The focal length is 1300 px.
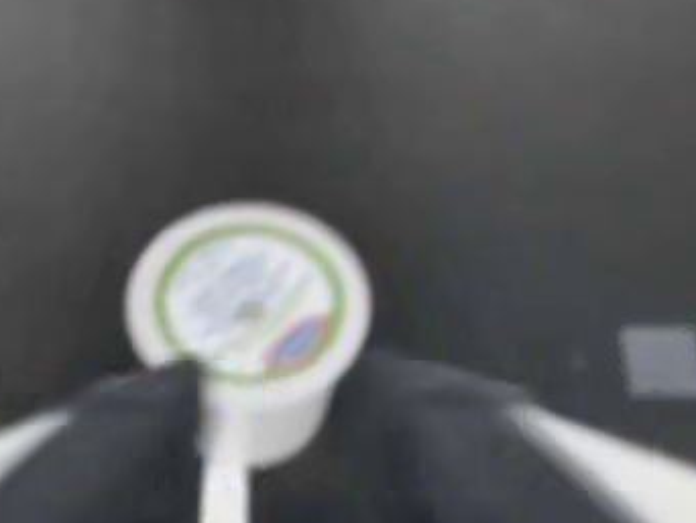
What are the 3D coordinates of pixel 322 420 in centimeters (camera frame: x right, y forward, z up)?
(-0.6, 30.3, -3.7)

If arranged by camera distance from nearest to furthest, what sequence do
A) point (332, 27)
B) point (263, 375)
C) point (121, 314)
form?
point (263, 375) → point (121, 314) → point (332, 27)

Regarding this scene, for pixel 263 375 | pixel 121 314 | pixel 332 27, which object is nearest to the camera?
pixel 263 375

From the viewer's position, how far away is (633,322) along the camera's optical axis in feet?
1.07

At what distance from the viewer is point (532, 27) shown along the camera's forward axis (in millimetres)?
379

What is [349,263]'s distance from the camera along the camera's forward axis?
0.28m

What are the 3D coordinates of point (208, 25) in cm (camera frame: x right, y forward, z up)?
(-4.0, 37.2, 6.7)

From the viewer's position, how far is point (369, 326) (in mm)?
320

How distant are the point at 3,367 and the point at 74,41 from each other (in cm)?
10.6

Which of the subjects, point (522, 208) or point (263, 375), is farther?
point (522, 208)

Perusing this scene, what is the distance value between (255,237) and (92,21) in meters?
0.12

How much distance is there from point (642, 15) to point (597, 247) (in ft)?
0.28

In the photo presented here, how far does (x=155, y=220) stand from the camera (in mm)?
333

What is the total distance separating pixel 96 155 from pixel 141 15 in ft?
0.17

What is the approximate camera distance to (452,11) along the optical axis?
0.38 metres

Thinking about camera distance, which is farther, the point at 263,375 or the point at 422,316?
the point at 422,316

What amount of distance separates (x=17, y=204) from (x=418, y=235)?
104 mm

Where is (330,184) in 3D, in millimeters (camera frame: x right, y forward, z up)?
(-5, 343, 20)

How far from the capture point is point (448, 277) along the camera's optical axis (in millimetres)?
329

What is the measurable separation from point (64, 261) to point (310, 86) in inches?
3.39

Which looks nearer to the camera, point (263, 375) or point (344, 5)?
point (263, 375)

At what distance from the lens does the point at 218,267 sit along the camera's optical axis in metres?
0.28

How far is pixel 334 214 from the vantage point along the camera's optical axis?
0.34 m
